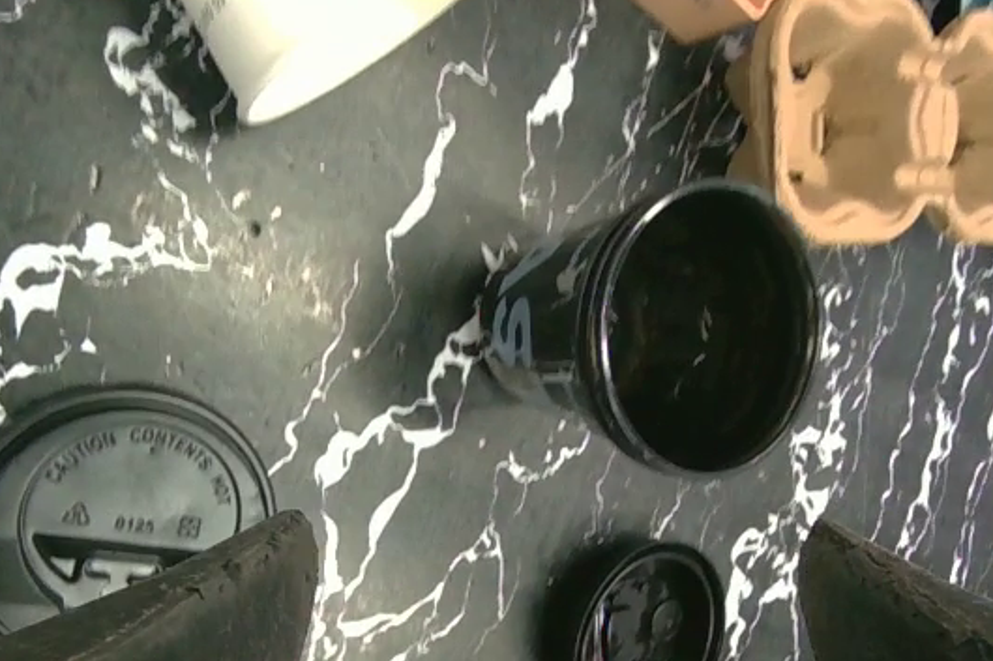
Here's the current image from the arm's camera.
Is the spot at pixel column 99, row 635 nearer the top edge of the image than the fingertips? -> No.
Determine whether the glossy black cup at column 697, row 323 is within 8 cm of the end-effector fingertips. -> no
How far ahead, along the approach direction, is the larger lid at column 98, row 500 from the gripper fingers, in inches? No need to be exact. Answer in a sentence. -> In the gripper's forward direction, the gap from the tips to the larger lid at column 98, row 500 measures 2 in.
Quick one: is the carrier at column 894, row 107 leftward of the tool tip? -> no
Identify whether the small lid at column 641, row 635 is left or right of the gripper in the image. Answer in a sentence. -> From the hand's current position, the small lid at column 641, row 635 is to the right.
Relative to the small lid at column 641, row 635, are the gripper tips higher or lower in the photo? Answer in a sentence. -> In the photo, the gripper tips appear higher than the small lid at column 641, row 635.
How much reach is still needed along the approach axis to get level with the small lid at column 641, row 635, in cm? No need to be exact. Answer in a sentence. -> Ignoring sideways offset, the small lid at column 641, row 635 is ahead of the fingertips along the gripper's axis by 9 cm.
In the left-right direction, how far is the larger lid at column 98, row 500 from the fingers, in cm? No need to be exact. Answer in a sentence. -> The left/right gap between the gripper fingers and the larger lid at column 98, row 500 measures 14 cm left.
